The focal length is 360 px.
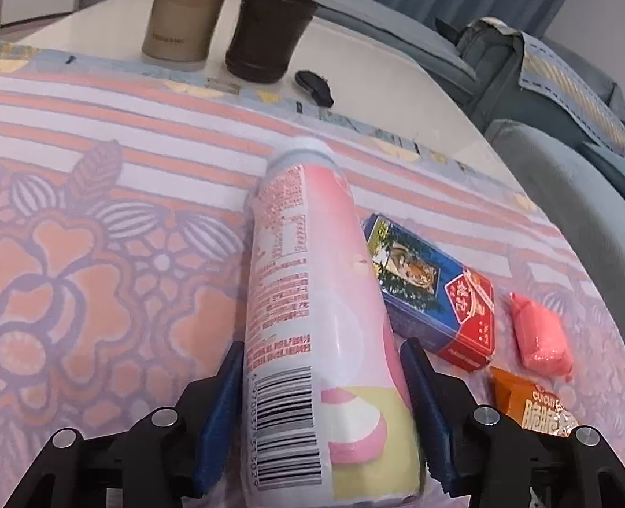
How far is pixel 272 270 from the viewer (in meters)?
0.12

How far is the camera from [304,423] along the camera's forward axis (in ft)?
0.26

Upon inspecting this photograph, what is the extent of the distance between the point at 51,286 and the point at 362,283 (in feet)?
0.40

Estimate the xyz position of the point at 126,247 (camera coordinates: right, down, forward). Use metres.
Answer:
(-0.082, -0.003, 0.143)

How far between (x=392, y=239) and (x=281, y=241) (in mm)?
86

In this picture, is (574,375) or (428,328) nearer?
(428,328)

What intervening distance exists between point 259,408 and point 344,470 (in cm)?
2.9

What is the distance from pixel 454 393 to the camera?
84mm

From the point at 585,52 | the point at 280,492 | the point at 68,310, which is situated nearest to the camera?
the point at 280,492

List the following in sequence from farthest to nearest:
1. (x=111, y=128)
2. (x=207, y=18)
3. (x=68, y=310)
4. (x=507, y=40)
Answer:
(x=507, y=40) → (x=207, y=18) → (x=111, y=128) → (x=68, y=310)

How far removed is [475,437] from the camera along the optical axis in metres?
0.07

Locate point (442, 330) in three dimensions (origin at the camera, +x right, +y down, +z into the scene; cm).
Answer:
(6.2, 3.6, 16.0)

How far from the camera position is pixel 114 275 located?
0.433 ft

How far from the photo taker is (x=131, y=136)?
0.19 meters

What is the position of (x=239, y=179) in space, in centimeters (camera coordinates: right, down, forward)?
(-4.3, -4.4, 20.2)

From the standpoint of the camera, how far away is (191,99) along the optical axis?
0.24m

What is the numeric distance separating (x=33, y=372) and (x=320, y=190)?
0.433ft

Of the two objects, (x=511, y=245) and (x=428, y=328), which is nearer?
(x=428, y=328)

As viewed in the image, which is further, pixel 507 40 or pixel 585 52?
pixel 585 52

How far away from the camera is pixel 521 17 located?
160.7 centimetres

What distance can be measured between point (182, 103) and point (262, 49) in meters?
0.12

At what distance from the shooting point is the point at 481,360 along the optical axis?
0.16 m

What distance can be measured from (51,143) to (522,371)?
1.037ft
